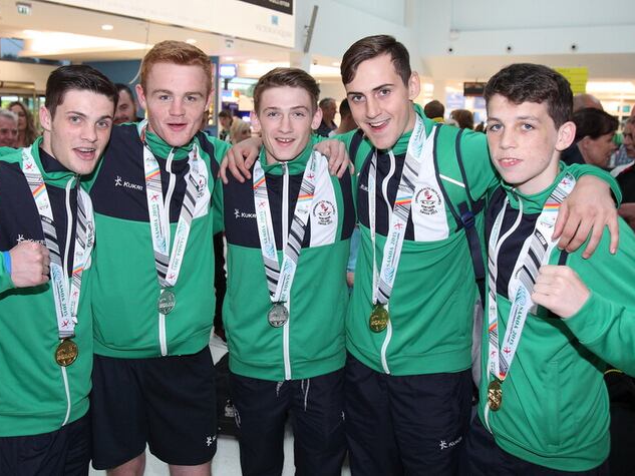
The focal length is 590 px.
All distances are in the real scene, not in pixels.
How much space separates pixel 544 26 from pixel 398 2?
4.22 metres

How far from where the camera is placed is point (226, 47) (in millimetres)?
12113

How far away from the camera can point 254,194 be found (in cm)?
238

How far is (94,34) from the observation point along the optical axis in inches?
414

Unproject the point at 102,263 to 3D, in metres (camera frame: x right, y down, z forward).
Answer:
(-0.81, 0.09, 2.20)

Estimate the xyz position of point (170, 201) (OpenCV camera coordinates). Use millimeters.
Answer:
(-571, -140, 2271)

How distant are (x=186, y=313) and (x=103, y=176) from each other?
614 millimetres

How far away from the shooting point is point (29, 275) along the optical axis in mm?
1625

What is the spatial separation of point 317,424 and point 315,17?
37.2 feet

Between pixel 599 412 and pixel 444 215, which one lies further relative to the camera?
pixel 444 215

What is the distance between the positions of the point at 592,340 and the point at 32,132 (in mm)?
5067

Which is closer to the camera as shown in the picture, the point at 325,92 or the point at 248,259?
the point at 248,259

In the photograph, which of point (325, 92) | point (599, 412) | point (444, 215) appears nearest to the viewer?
point (599, 412)

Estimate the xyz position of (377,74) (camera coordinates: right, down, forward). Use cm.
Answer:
(23, -62, 225)

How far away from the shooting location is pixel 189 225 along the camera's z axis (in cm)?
228

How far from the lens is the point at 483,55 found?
1781cm

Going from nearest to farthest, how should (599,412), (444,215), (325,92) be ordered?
(599,412) < (444,215) < (325,92)

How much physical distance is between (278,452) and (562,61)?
56.4 feet

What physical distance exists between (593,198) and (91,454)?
1931 millimetres

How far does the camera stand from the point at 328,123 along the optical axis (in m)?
6.96

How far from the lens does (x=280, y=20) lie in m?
10.5

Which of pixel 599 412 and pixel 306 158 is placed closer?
pixel 599 412

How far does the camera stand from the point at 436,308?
2.20 m
